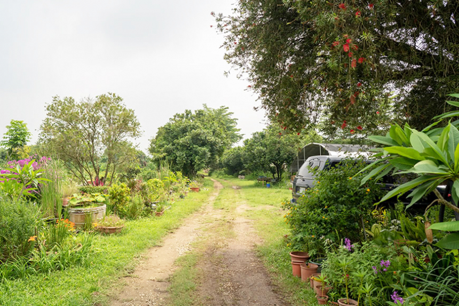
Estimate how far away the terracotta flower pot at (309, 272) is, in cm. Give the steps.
Opposite edges: (305, 262), (305, 281)
Physical size ≈ 28.1 cm
Size in the image = 281 - 262 = 19 px
Focal length ≈ 270 px
Distance from the camera = focal length × physical size / size in the image = 270 × 28.1 / 19 = 399.3 cm
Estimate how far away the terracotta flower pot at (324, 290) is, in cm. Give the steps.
Opposite edges: (315, 288), (330, 288)
Physical size ≈ 19.4 cm
Size in the image = 330 - 315 = 15 px
Distance from the camera = focal length × physical size / size in the image = 270 × 19.4 / 15 = 349.2 cm
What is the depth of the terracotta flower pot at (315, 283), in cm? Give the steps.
Opposite edges: (313, 273), (313, 289)
Physical size ≈ 21.4 cm
Size in the image = 289 - 273 = 16 px
Distance from the camera = focal length × physical size / size in the image = 270 × 21.4 / 16 = 361.1 cm
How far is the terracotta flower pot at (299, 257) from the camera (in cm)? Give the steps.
Opposite edges: (289, 254), (309, 256)
Physical size ≈ 31.7 cm
Size in the image = √((309 - 289)² + (256 - 254)²) = 20 px
Distance from the camera = focal length × physical size / size in the image = 270 × 31.7 / 20 = 427.9 cm
